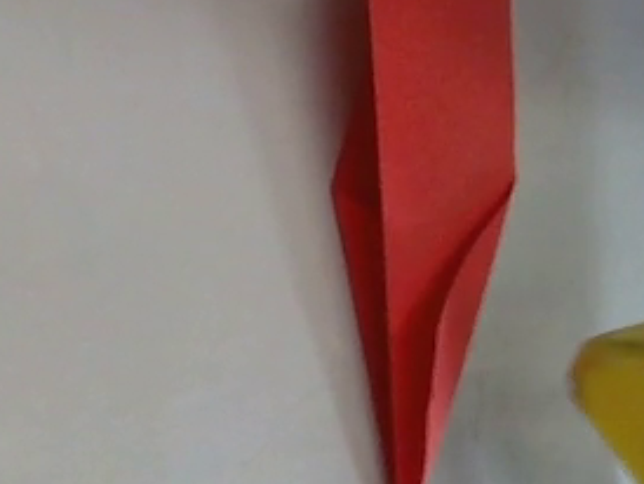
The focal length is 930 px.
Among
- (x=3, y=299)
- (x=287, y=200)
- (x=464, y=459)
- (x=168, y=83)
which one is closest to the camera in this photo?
(x=3, y=299)

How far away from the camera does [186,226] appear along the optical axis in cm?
22.2

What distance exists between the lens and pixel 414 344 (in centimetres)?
29.9

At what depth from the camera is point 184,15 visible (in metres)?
0.208

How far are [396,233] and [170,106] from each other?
9.7cm

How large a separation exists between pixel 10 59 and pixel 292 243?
10.1cm

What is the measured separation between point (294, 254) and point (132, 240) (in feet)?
0.190

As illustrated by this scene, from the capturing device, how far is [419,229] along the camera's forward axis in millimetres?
293

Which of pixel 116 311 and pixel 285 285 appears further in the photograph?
pixel 285 285

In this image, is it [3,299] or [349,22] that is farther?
[349,22]

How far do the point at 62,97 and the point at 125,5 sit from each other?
25 mm

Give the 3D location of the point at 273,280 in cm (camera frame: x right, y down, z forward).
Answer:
(-1.3, 1.0, 25.0)

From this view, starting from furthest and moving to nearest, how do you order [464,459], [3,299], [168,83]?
1. [464,459]
2. [168,83]
3. [3,299]

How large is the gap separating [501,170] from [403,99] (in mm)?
67

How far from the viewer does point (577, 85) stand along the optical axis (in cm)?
36.4

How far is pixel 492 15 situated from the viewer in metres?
0.303

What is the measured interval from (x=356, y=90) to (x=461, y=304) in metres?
0.091

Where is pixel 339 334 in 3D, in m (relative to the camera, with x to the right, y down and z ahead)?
(0.004, 0.027, 0.278)

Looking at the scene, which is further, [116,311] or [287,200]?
[287,200]

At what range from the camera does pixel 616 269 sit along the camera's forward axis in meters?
0.426

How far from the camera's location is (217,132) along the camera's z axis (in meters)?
0.224

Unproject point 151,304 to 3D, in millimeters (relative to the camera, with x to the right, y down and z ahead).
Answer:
(-41, 15, 217)

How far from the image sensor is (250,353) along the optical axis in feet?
0.815
